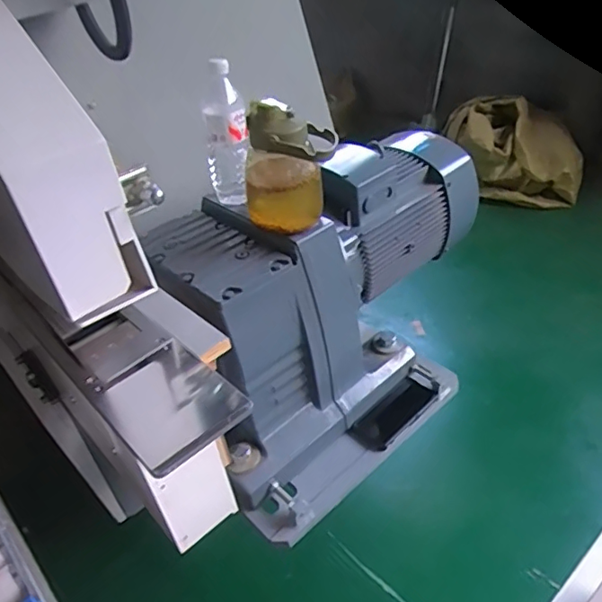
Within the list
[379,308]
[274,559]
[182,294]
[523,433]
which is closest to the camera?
[182,294]

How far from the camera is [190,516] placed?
0.79 m

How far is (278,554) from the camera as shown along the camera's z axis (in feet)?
4.45

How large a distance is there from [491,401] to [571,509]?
1.236ft

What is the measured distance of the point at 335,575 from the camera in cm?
133.4

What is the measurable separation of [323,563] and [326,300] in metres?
0.78

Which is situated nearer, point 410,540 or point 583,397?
point 410,540

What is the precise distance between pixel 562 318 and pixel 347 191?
4.337 feet

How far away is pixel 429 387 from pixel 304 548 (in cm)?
58.0

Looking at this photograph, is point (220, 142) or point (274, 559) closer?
point (220, 142)

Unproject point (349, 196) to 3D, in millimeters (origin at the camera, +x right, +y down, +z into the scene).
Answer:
(86, -184, 972)

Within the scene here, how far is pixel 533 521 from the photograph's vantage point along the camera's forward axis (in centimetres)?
141.8

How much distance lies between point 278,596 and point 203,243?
899 mm

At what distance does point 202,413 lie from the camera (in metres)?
0.89

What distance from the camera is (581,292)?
2164mm

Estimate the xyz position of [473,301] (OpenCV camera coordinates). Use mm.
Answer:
(638, 2, 2039)

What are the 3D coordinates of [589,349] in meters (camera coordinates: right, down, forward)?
(0.960, 0.163, 1.836)

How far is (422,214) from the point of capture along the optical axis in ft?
3.44

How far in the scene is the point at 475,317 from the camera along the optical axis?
2003mm

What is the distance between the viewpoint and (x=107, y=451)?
1.27 metres

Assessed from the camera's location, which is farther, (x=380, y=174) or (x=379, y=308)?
(x=379, y=308)

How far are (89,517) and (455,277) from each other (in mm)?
1465

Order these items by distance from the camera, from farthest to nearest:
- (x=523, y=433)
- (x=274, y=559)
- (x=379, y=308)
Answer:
(x=379, y=308) → (x=523, y=433) → (x=274, y=559)
